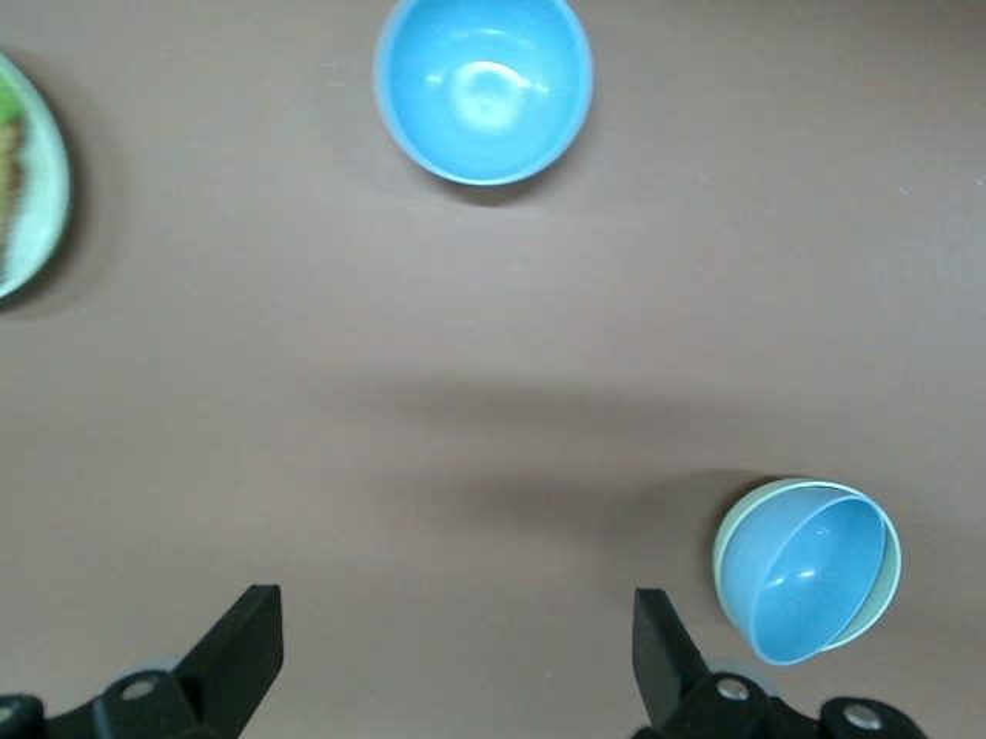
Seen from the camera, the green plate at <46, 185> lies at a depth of 433 millimeters.
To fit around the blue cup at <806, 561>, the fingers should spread 128 millimeters.
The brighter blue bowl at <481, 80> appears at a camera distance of 424 millimeters.
